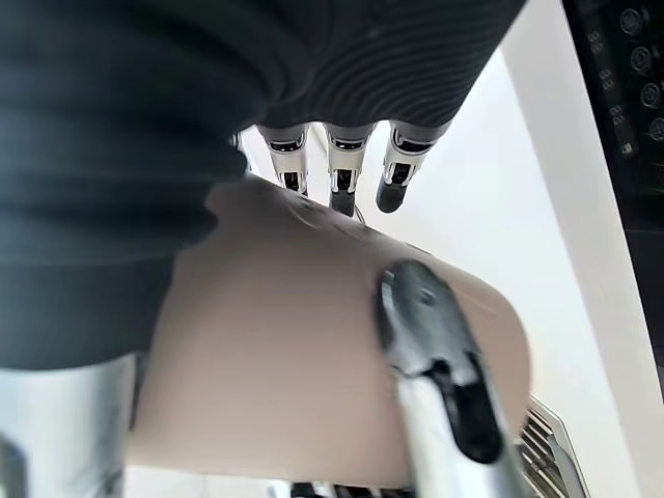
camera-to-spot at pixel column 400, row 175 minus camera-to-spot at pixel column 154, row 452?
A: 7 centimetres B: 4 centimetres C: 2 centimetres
A
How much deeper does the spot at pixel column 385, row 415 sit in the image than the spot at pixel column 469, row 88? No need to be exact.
2 centimetres
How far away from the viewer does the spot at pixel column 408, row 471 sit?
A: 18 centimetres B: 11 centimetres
B
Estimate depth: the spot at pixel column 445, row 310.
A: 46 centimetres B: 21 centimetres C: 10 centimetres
C
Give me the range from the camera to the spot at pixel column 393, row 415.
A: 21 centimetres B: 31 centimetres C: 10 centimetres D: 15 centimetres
C
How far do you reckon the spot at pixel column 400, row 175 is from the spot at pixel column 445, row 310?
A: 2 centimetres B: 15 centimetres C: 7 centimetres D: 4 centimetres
C
